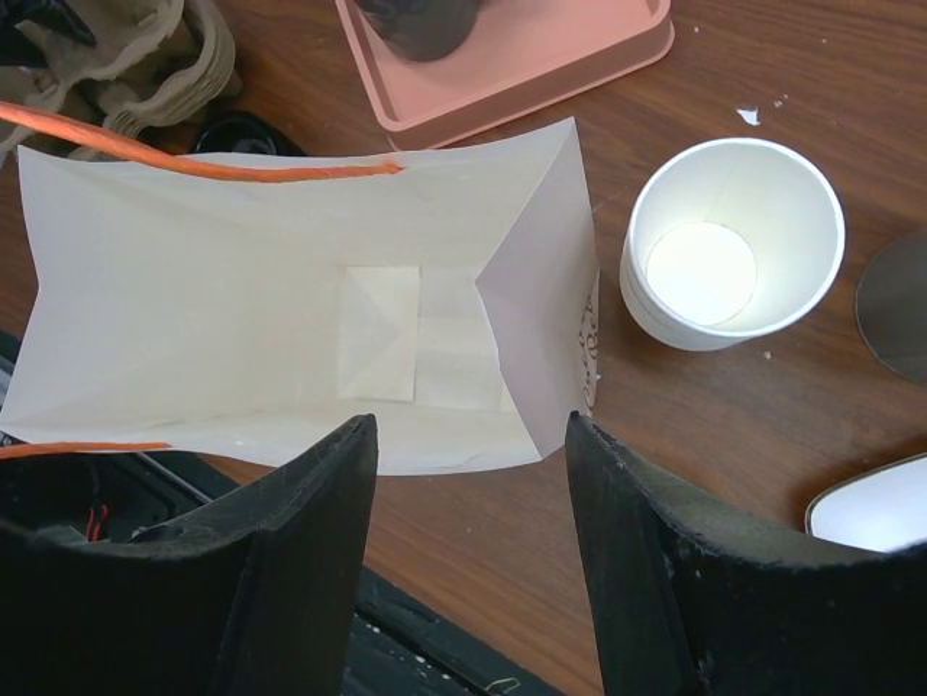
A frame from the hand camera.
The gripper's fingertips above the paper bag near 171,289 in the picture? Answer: no
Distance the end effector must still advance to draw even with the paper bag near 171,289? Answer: about 123 millimetres
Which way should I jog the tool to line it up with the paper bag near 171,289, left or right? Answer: left
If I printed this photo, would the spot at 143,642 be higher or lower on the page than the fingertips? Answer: lower
